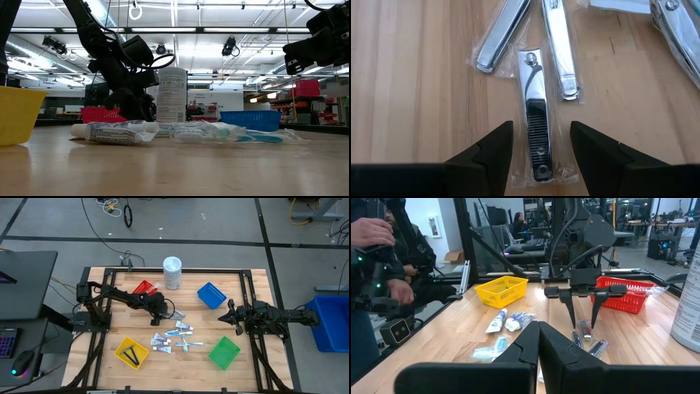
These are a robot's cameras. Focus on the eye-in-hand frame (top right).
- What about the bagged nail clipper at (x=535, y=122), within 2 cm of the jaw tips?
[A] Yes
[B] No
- A
